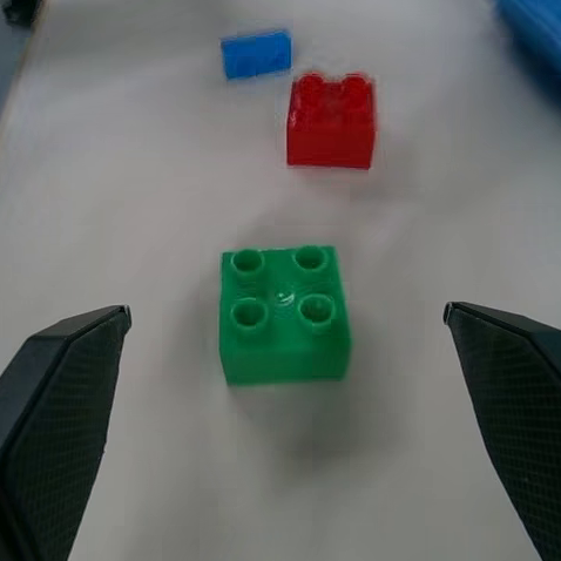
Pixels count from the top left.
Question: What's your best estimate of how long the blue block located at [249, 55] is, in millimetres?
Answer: Looks like 31 millimetres.

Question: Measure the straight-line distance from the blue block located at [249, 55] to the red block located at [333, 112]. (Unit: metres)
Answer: Around 0.065 metres, point to point.

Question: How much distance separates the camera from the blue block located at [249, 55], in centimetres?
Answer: About 20.8 centimetres from the camera.

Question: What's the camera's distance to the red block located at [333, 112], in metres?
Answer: Estimated at 0.169 metres.

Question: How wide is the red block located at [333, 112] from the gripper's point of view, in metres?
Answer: That'd be about 0.031 metres.

